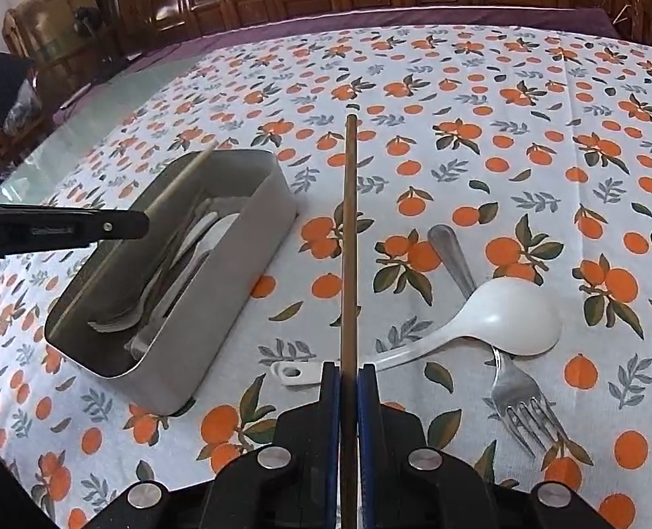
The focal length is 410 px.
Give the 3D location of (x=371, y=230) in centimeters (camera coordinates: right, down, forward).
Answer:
(3.4, -2.6, 30.9)

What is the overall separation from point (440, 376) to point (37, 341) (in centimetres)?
36.6

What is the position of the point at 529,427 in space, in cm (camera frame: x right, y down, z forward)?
(10.5, 8.5, 18.4)

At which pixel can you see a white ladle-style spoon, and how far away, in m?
(512, 320), 0.210 m

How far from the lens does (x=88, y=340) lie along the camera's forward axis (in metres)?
0.286

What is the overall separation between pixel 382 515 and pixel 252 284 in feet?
0.782

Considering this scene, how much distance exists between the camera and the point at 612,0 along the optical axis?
0.804m

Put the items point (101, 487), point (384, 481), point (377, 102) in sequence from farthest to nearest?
point (377, 102) → point (101, 487) → point (384, 481)

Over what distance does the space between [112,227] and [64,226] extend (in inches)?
2.27

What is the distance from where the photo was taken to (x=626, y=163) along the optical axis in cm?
29.0

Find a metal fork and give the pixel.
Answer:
(519, 401)

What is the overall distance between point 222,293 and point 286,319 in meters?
0.046

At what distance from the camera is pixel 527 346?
0.205m

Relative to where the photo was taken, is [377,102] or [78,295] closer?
[78,295]

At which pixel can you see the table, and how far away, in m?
(136, 105), 0.714 m

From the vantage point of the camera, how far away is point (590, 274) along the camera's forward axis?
0.762 feet

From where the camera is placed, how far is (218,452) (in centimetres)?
22.1

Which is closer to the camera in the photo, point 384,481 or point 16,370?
point 384,481

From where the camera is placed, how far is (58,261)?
1.355ft

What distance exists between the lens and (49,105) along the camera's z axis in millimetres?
1479
